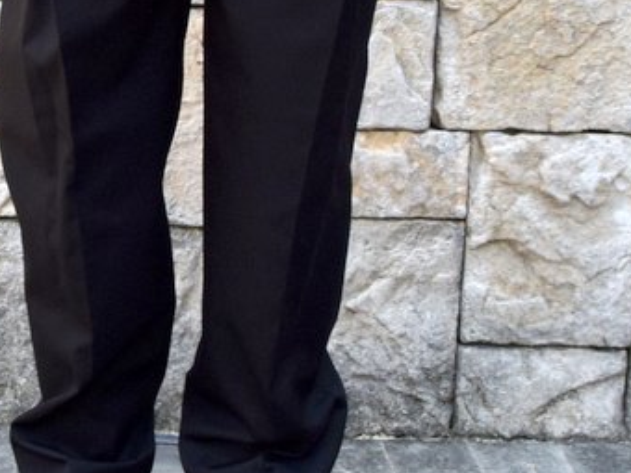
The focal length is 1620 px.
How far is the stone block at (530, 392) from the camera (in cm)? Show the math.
Edges: (456, 391), (623, 394)
True size: about 30.0 cm
Apparent size = sqrt((623 - 456)^2 + (394 - 391)^2) = 167 px
Distance = focal length * true size / apparent size = 1620 * 30.0 / 167 = 291.0 cm
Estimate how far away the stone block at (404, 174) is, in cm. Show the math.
Edges: (352, 175), (468, 175)
True size: about 20.3 cm
Apparent size = 468 - 352 = 116 px
Distance = focal length * true size / apparent size = 1620 * 20.3 / 116 = 283.5 cm
